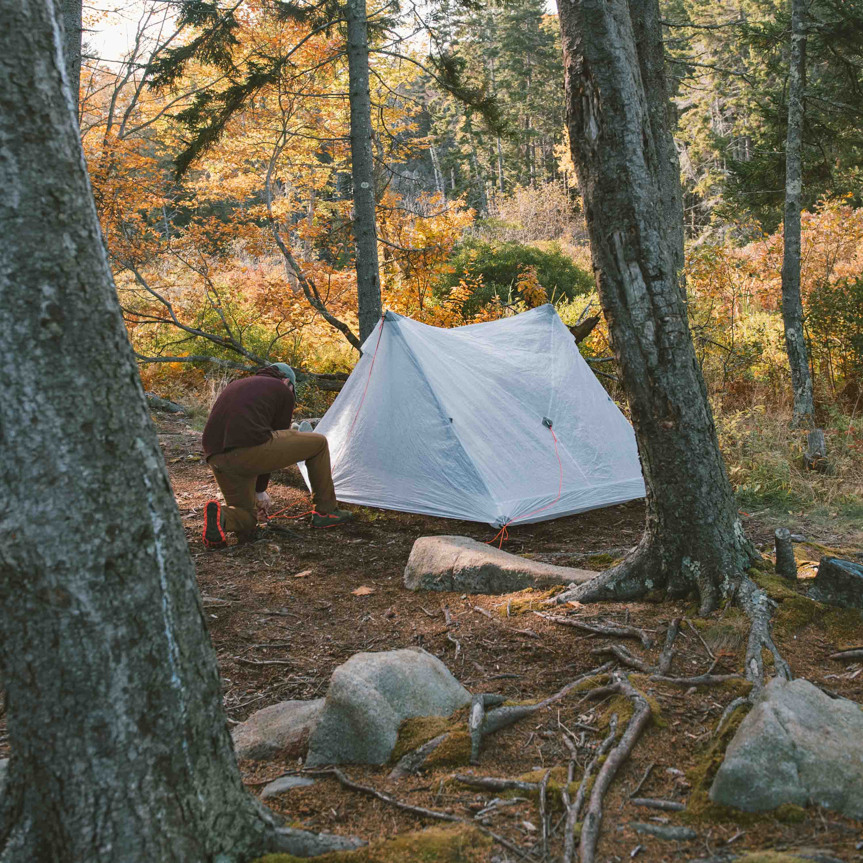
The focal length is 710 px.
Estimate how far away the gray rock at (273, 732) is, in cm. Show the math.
Edge pixels: (231, 733), (316, 725)
True span ≈ 28.5 cm
Apparent span = √((316 - 231)² + (733 - 725)²) = 85 px
Depth = focal length · true span / apparent span = 710 · 28.5 / 85 = 238.1 cm
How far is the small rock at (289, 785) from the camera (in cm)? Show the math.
Edge pixels: (259, 797), (314, 778)
True span ≈ 16.8 cm
Apparent span = √((314 - 259)² + (797 - 778)²) = 58 px
Depth = focal length · true span / apparent span = 710 · 16.8 / 58 = 205.7 cm
